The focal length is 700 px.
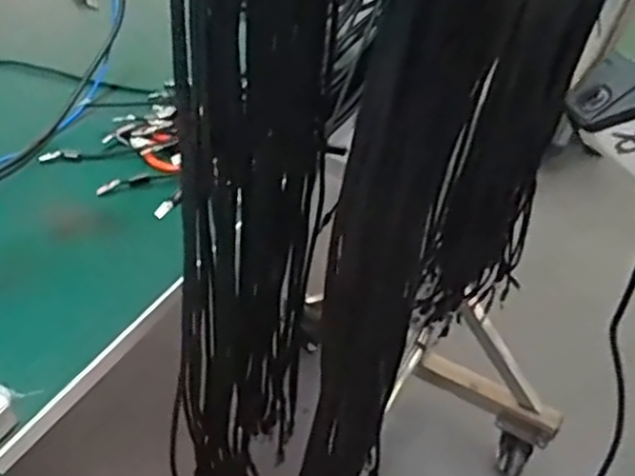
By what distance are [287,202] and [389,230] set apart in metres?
0.45

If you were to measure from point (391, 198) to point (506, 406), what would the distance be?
1.741ft

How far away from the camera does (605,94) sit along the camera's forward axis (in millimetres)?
265

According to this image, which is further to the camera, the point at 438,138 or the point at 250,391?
the point at 438,138

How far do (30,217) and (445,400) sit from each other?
920 millimetres

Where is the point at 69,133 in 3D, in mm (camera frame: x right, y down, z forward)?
(-247, -102, 670)

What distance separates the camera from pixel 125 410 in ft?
3.31

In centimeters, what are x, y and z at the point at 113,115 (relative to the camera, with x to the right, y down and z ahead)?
(-21.0, -12.3, 69.5)

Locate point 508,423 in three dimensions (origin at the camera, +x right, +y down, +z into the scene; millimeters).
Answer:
(331, 333, 1274)

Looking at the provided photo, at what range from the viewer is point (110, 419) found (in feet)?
3.30

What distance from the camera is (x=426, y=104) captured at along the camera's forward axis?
85.3 centimetres

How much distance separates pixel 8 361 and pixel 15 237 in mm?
127

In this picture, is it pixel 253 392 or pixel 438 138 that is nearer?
pixel 253 392

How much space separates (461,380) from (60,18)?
896mm

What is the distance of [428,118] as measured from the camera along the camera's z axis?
866 mm

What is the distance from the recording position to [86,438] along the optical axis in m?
1.00

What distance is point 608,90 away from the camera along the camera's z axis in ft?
0.87

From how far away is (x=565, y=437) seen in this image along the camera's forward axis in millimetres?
1231

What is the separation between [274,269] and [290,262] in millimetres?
14

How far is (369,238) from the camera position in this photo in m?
0.98
